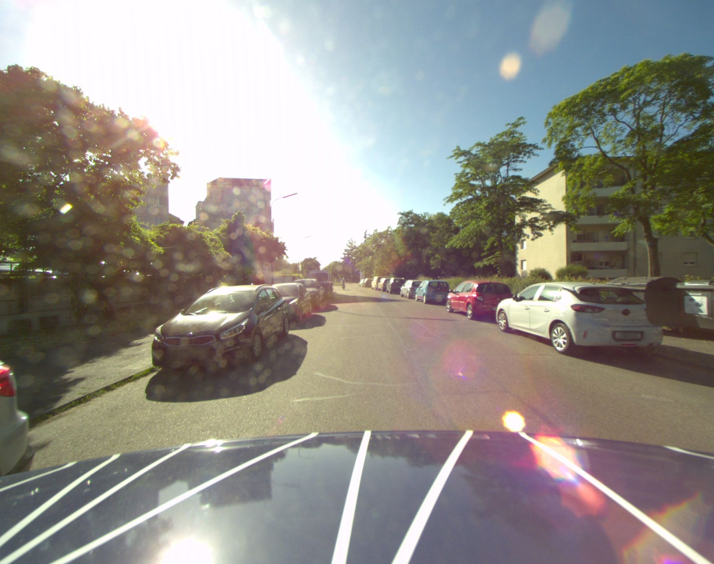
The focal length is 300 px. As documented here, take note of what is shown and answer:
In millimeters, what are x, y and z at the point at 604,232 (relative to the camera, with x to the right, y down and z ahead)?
(26604, -5247, 31193)

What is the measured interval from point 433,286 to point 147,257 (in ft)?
46.7

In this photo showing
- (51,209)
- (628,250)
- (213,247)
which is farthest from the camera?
(628,250)

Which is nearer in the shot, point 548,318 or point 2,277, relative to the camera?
point 548,318

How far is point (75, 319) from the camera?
9195mm

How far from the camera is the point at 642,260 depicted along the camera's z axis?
2904cm

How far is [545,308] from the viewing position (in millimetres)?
6513

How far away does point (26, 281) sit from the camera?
28.0ft

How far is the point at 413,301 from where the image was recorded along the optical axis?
21.3 metres

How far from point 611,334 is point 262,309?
6969 mm

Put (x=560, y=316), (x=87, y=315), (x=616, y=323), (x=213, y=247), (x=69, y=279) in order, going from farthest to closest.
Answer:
(x=213, y=247) > (x=69, y=279) > (x=87, y=315) > (x=560, y=316) > (x=616, y=323)

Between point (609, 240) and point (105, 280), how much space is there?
40.3 meters

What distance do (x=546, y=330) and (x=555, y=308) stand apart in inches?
20.3

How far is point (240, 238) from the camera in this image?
73.5 feet

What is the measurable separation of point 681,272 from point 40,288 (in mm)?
46412

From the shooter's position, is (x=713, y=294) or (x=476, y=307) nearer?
(x=713, y=294)

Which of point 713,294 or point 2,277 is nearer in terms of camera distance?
point 713,294

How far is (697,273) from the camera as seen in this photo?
28577 millimetres

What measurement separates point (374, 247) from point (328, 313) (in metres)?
59.5

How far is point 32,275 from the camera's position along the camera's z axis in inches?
346

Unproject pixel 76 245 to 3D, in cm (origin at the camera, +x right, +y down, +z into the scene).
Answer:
(-765, -100, 856)

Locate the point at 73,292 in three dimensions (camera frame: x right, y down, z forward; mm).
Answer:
(-9964, 375, 11037)

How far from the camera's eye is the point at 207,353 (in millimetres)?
5043
